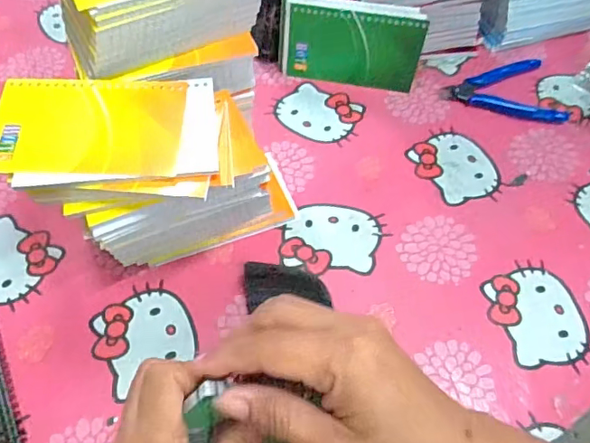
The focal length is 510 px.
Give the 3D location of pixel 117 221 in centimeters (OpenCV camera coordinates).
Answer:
(-12.3, 0.0, 34.6)

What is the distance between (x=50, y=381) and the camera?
360 mm

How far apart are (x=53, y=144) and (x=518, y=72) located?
0.471 metres

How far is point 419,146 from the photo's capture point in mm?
502

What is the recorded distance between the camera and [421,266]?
0.431m

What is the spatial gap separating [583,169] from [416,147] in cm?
15.7

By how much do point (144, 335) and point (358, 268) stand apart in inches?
7.07

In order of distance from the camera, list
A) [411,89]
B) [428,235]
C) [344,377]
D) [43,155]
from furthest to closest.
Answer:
[411,89] → [428,235] → [43,155] → [344,377]

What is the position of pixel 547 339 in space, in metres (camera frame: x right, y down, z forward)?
(0.194, 0.091, 0.403)

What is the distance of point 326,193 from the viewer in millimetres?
468

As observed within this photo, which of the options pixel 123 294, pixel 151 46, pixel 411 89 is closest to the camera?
pixel 151 46

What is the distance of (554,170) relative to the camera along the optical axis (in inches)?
19.45

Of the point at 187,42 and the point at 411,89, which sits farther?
the point at 411,89

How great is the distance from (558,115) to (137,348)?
1.513 ft

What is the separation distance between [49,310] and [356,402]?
28.5cm

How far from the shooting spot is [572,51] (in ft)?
1.937

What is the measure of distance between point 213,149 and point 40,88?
5.27 inches

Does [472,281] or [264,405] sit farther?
[472,281]

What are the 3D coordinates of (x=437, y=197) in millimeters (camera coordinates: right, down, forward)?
(129, -22, 470)

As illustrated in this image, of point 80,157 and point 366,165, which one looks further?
point 366,165

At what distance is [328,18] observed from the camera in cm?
49.2

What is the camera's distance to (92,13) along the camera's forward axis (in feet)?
1.066

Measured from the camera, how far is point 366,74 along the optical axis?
20.99 inches
